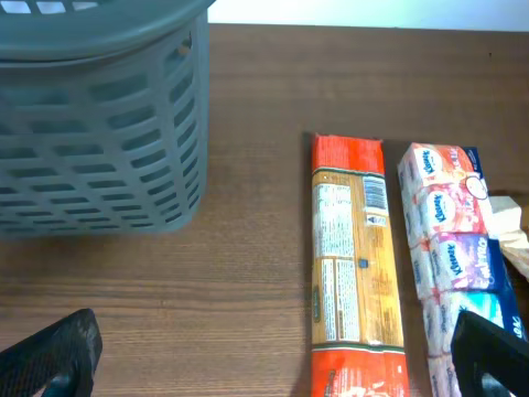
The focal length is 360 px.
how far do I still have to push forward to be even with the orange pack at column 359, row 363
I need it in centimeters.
About 14.4 centimeters along the axis.
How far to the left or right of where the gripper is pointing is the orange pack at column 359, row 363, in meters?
Looks like 0.069 meters to the right.
